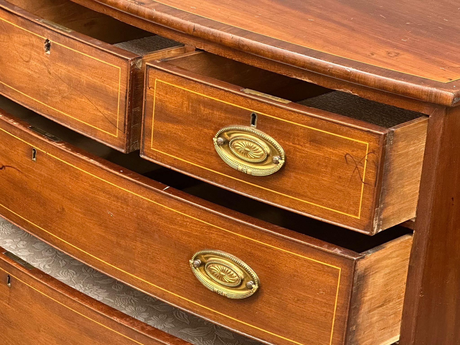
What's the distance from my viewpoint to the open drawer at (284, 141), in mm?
1553 mm.

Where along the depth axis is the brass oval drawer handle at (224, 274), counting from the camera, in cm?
167.1 cm.

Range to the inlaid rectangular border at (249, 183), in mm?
1621 mm.

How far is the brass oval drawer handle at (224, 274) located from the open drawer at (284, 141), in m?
0.245 m.

